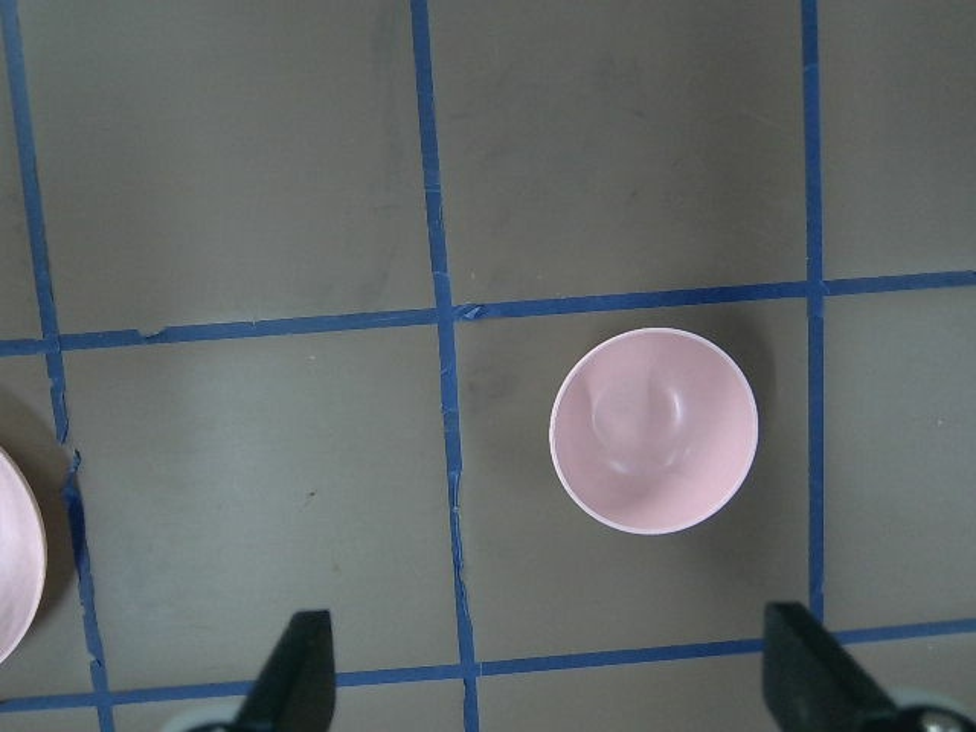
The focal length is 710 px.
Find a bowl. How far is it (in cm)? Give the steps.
Position in the image: (654, 432)
Edges: (654, 328), (654, 534)
Span in the image = 534 - 328 = 206 px
Actual span ~ 11.8 cm
Distance from the camera = focal length * actual span / span in the image = 710 * 11.8 / 206 = 40.7 cm
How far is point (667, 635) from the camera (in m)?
0.473
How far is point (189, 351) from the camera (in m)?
0.435
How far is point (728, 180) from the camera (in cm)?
43.3
